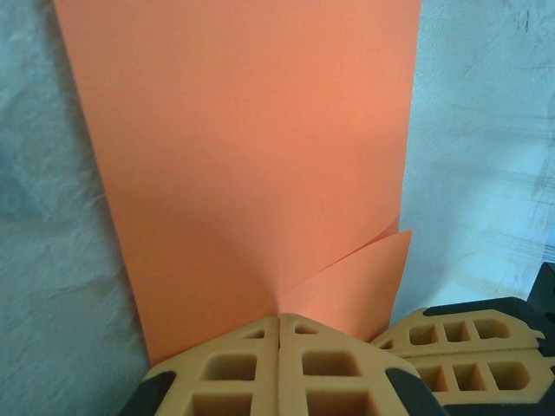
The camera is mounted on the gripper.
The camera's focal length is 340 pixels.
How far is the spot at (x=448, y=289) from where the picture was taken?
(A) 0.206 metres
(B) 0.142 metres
A

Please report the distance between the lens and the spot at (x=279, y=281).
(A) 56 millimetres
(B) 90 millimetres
B

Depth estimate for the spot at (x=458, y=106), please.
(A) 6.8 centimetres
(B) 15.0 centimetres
B

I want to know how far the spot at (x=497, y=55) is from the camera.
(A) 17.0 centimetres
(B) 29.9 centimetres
A

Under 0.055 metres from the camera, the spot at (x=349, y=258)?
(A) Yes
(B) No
B

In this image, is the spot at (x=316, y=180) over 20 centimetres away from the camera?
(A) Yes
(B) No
B

